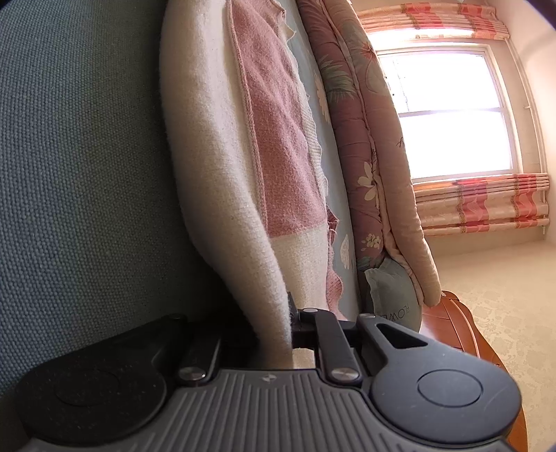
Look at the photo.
What's the depth to pixel 104,143? -> About 7 cm.
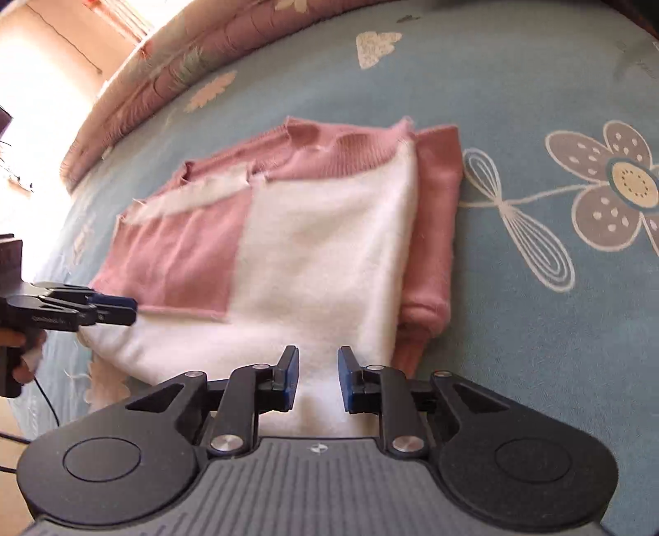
What's the depth to pixel 214,135? -> About 43 cm.
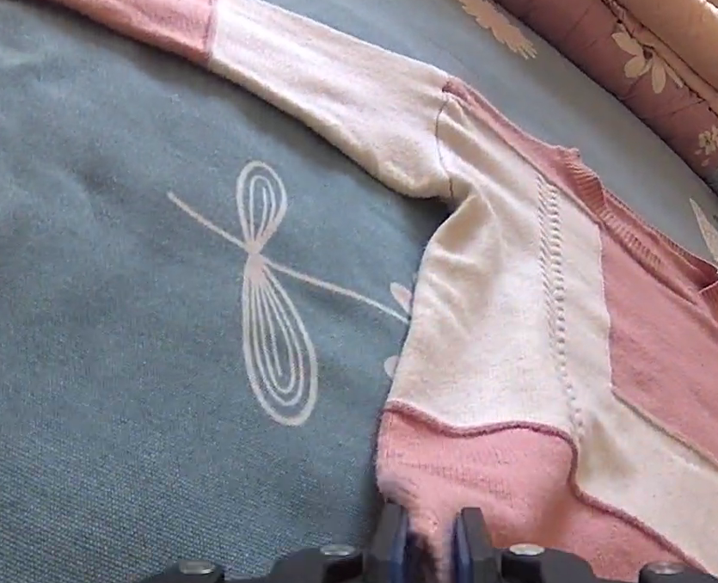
What's the depth to pixel 236,218? -> About 28 cm.
